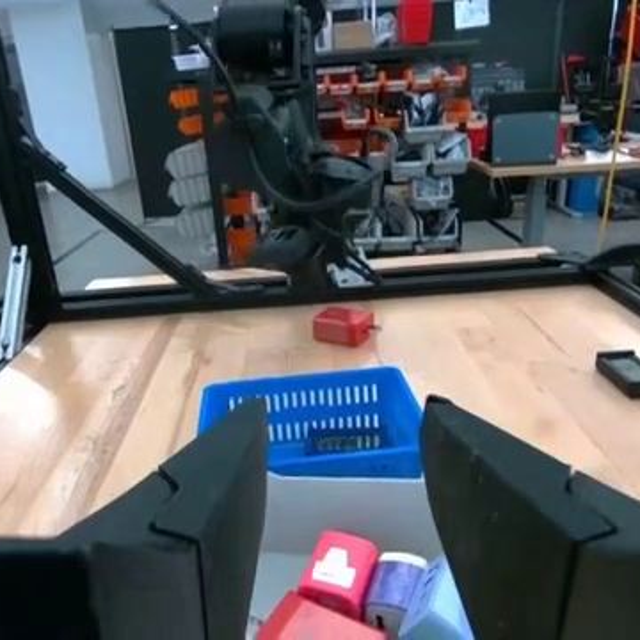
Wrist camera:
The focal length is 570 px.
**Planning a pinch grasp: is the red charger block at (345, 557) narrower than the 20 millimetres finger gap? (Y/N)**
N

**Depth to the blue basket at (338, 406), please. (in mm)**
around 442 millimetres

